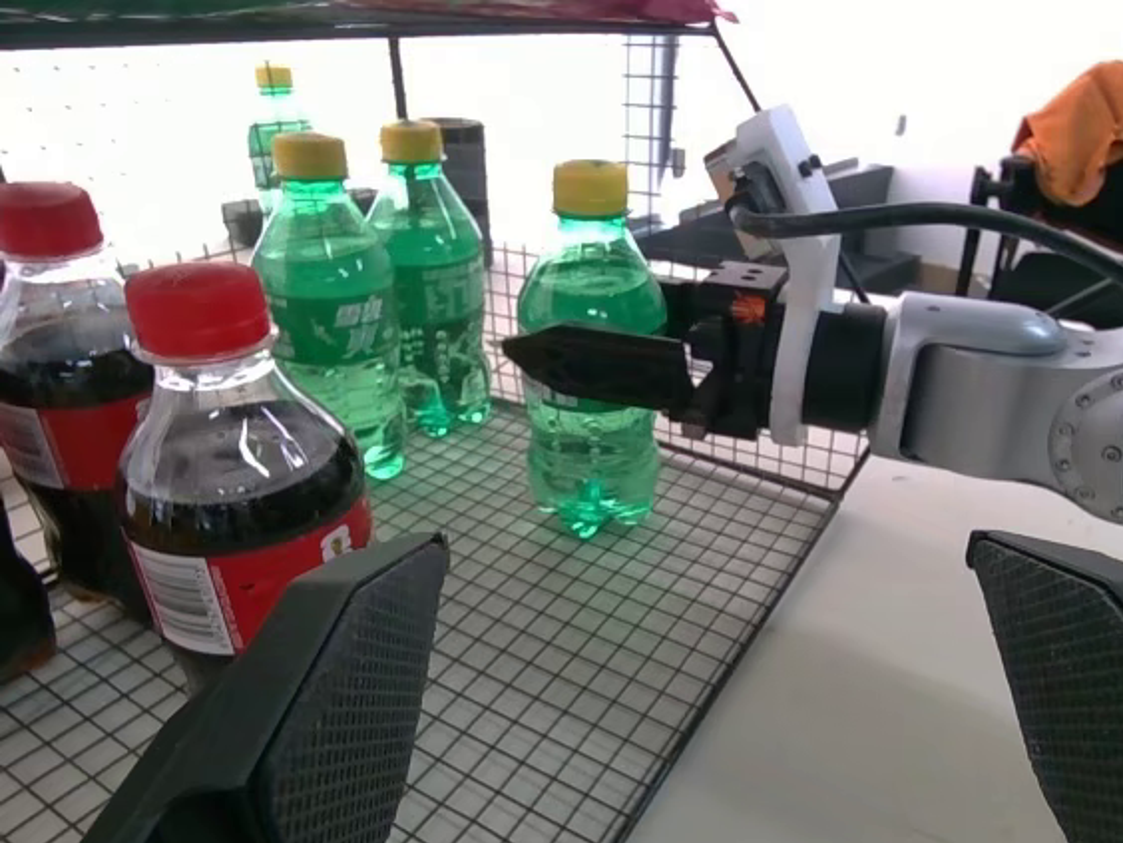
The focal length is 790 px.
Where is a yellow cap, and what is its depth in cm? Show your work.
Position in the image: (592, 190)
Edge pixels: (554, 188), (626, 188)
Size in the image = 626 - 554 = 72 px
Physical size ~ 2.6 cm
Distance = focal length * physical size / size in the image = 790 * 2.6 / 72 = 28.5 cm
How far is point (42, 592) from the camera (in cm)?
27.1
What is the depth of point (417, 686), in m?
0.091
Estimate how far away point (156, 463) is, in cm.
19.2
